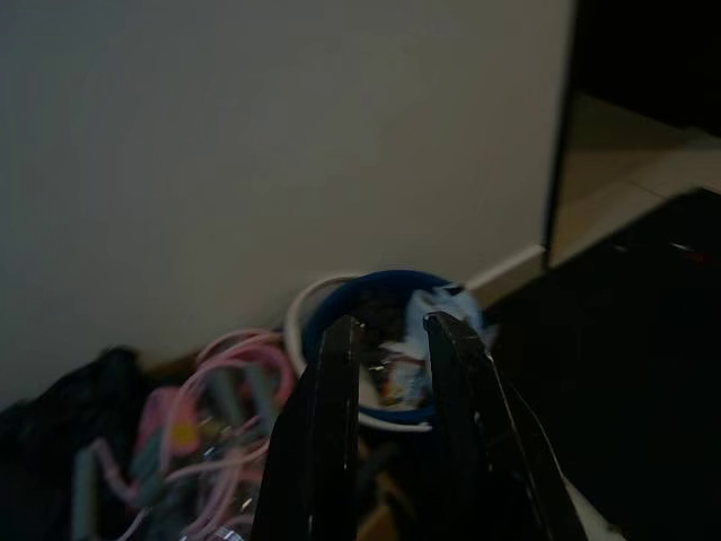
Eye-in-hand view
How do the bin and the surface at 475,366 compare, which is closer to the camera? The surface at 475,366.
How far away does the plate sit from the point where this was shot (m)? Not found.
